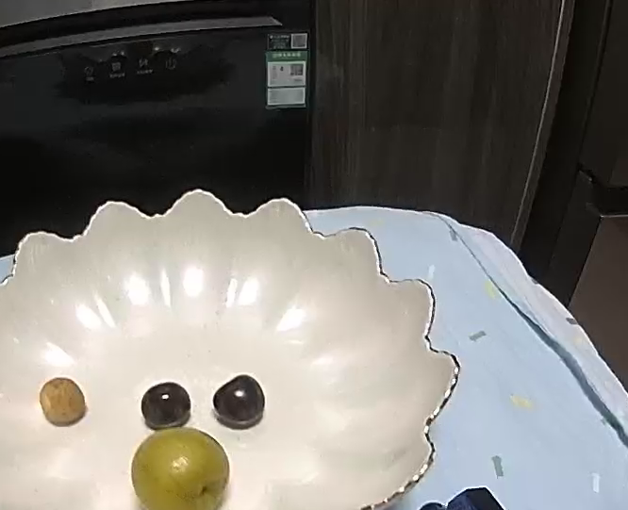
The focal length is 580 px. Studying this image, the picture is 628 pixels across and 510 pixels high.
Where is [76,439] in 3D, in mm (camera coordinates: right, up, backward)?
(-135, -105, -300)

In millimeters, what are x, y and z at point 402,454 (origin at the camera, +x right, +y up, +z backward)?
(44, -94, -264)

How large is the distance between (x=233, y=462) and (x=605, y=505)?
0.223m

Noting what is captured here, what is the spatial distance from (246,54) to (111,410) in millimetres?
395

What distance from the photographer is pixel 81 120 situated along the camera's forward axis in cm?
55.9

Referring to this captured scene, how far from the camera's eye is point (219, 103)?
1.949 ft

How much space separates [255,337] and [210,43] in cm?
32.5

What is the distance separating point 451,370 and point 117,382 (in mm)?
201

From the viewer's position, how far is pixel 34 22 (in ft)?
1.596

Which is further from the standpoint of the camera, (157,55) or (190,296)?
(157,55)

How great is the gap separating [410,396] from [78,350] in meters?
0.211

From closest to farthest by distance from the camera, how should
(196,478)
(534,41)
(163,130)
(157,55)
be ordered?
(196,478) < (157,55) < (163,130) < (534,41)

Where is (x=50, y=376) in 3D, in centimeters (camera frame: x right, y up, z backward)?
(-16.4, -7.4, -32.9)

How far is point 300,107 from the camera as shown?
2.043 feet

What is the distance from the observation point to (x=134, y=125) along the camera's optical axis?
581mm

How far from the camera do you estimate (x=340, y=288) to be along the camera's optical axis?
37.8 cm

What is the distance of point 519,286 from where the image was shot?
0.448 m

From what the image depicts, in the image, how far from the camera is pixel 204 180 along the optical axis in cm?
64.2

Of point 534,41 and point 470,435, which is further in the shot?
point 534,41

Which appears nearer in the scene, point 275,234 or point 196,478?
point 196,478

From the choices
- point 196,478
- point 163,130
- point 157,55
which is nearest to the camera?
point 196,478

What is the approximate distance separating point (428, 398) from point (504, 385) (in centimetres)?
10.6

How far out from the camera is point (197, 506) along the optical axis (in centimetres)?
24.9
